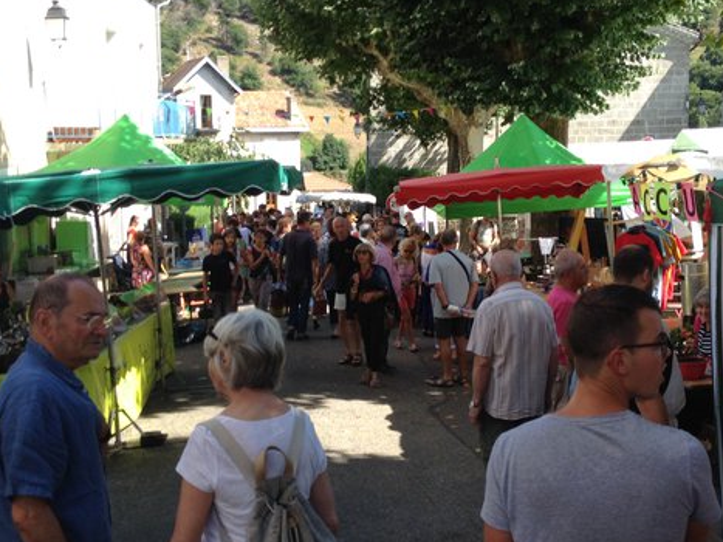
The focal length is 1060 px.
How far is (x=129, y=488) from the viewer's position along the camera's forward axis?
7708 mm

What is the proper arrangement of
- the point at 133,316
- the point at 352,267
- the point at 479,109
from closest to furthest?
1. the point at 133,316
2. the point at 352,267
3. the point at 479,109

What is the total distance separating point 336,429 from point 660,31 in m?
32.9

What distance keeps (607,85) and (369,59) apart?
27.3ft

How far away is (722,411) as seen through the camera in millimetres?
6010

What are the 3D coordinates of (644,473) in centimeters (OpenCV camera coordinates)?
(64, 45, 236)

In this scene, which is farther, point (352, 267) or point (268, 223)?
point (268, 223)

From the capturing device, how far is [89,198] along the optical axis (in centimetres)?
896

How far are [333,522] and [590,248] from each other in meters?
11.6

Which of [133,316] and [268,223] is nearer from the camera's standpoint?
[133,316]

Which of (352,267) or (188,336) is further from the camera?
(188,336)

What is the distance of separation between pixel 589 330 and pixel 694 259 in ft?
38.1

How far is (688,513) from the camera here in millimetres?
2411

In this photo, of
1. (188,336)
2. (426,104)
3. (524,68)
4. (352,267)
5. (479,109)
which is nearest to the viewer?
(352,267)

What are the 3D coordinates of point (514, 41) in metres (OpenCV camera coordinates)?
(2.79, -4.18, 19.27)

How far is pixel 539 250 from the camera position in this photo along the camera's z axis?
61.4 ft

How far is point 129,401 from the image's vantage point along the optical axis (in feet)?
31.4

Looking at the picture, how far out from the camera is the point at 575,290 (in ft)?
21.0

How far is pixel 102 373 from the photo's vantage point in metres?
8.75

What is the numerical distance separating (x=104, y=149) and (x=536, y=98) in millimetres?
10430

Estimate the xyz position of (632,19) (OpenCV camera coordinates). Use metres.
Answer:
(4.86, -4.51, 18.92)

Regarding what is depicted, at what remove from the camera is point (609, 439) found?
2.39 metres

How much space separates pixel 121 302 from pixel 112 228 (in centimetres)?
1510
